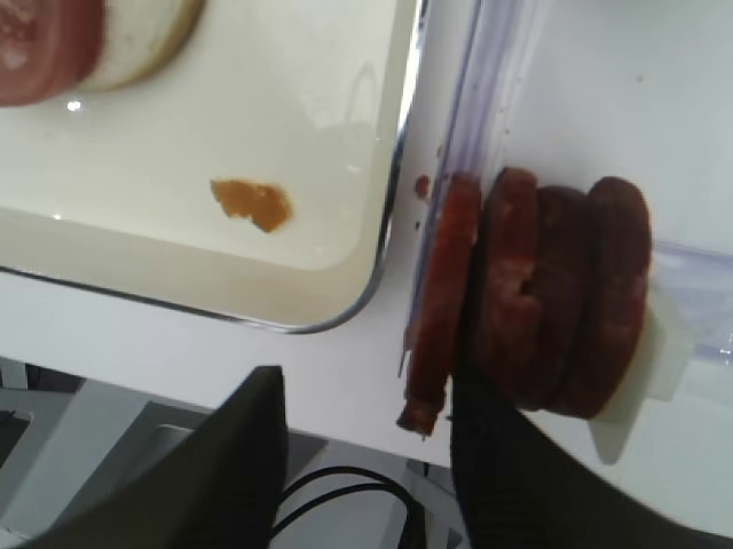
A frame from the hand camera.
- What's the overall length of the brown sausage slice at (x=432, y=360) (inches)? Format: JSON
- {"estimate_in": 2.5}
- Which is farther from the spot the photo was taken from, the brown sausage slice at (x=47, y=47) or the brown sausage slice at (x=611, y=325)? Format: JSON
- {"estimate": "brown sausage slice at (x=47, y=47)"}
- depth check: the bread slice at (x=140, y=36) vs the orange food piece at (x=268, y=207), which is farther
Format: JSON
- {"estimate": "orange food piece"}
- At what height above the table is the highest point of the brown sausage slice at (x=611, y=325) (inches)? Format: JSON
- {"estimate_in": 2.3}
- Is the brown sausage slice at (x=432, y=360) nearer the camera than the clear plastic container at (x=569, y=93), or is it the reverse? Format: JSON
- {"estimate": "brown sausage slice"}
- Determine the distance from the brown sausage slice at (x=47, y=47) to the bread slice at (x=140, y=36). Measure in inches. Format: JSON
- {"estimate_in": 0.9}
